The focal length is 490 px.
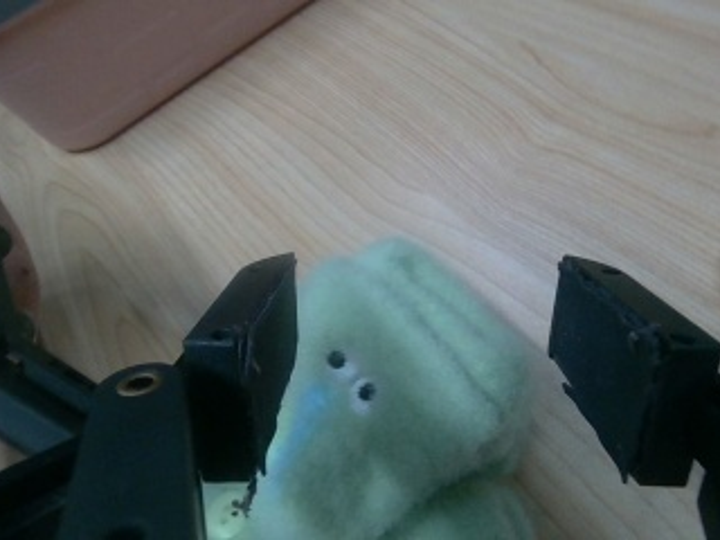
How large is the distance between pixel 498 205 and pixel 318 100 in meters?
0.12

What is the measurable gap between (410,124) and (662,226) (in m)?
0.11

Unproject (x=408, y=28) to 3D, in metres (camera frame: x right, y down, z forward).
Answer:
(0.027, -0.132, 0.265)

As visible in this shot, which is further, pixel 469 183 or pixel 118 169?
pixel 118 169

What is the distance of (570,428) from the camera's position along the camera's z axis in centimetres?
14.3

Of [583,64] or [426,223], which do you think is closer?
[426,223]

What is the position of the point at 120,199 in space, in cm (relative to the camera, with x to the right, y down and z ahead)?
(-12.1, -3.6, 25.1)

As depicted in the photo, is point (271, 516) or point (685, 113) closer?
point (271, 516)

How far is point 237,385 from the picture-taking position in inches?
2.75

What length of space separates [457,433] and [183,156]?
0.21m

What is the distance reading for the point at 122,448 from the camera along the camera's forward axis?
5.5 centimetres

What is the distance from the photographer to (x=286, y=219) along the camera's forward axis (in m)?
0.21

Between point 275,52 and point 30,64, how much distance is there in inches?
4.74

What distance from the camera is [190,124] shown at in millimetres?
268

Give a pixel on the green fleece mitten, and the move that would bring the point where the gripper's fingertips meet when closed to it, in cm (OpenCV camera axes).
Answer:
[397,381], offset (-0.4, 2.0, 0.5)

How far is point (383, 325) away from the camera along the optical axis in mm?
122

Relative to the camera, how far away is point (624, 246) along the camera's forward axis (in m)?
0.17

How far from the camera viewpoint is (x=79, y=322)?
8.47 inches
